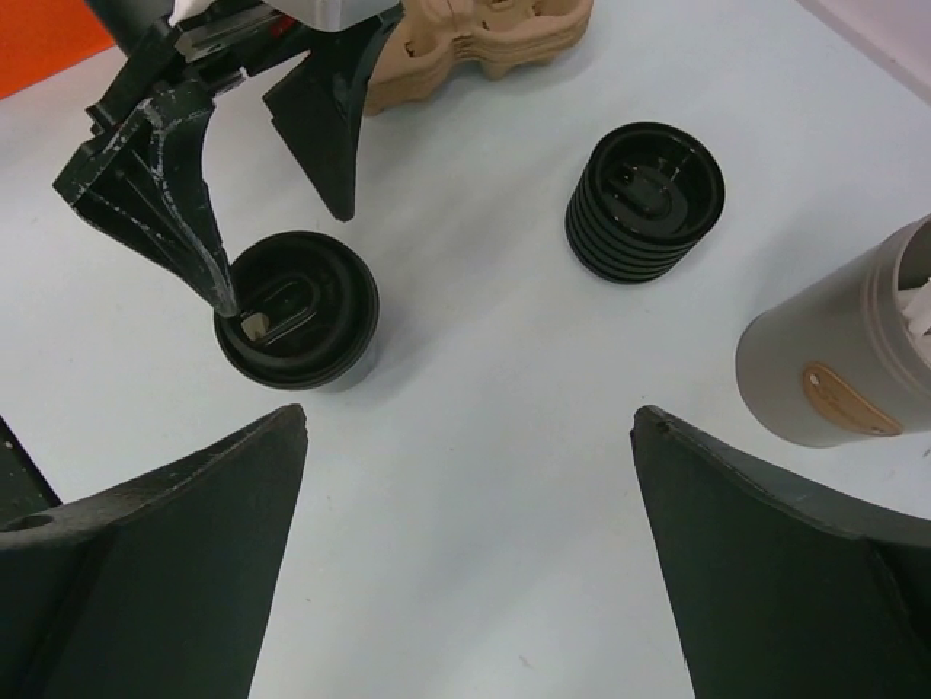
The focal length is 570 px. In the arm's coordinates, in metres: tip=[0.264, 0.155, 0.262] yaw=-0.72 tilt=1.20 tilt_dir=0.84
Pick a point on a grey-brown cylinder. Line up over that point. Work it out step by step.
Grey-brown cylinder: pixel (841, 331)
Where the gripper would land: (461, 489)
Error right in the picture ~ 0.199 m
Error up in the picture ~ 0.071 m
Picture right, in the arm's axes = (cos(yaw), sin(yaw)) = (cos(-0.72), sin(-0.72)) = (0.752, -0.659)
Picture up, in the arm's axes = (-sin(yaw), cos(yaw)) = (0.659, 0.752)
Move = error right * picture right + error up * picture up = 0.199 * (0.752, -0.659) + 0.071 * (0.659, 0.752) = (0.196, -0.078) m
Target = tip + move = (0.264, 0.155) + (0.196, -0.078) = (0.460, 0.077) m
Distance to move = sqrt(0.196**2 + (-0.078)**2) = 0.211 m
Lined up to begin with (within 0.02 m)? 0.211 >= 0.02, so no
